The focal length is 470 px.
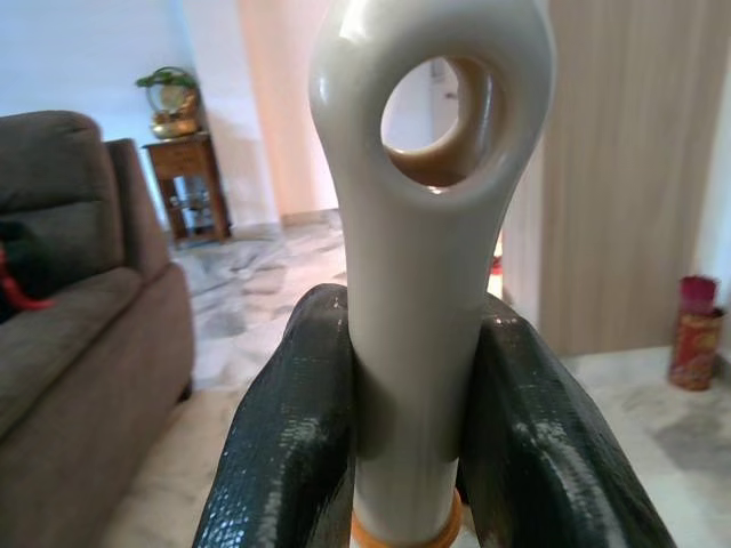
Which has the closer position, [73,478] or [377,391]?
[377,391]

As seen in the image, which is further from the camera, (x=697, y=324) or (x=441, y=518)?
(x=697, y=324)

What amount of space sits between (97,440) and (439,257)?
1.06 m

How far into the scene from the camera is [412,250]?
0.199ft

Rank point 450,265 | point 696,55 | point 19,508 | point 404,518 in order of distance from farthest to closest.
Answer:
point 696,55 > point 19,508 > point 404,518 > point 450,265

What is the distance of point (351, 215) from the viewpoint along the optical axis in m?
0.07

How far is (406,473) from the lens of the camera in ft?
0.26

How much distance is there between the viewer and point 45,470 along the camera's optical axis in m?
0.82

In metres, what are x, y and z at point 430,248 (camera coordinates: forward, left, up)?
(0.060, -0.008, 0.003)

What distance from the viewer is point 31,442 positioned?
2.648 feet

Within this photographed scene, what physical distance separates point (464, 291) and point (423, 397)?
1.8 cm

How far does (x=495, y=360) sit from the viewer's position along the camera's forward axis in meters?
0.07

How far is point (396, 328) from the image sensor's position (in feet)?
0.21

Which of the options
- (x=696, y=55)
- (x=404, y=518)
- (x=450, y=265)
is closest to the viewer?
(x=450, y=265)

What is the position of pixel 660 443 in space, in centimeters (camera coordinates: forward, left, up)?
(108.2, -68.4, -39.7)

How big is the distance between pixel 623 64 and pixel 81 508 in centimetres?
149.0

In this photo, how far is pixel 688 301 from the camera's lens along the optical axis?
1159 millimetres

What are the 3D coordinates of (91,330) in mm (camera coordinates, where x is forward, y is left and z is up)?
(927, 547, -114)

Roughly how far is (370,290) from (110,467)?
43.23 inches

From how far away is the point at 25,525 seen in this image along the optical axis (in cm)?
80.1

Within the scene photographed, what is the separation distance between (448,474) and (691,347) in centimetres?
137.5

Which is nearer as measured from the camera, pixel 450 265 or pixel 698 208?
pixel 450 265
